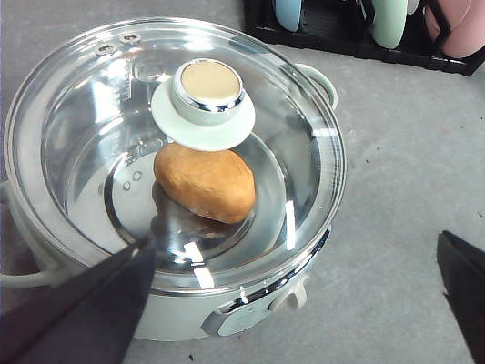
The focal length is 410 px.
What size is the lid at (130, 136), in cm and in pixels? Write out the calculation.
Physical size ≈ 23.9 cm
Edges: (18, 95), (334, 212)
Apparent size = √((334 − 18)² + (212 − 95)²) = 337 px
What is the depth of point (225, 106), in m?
0.268
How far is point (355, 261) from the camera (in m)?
0.454
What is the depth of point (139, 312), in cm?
11.1
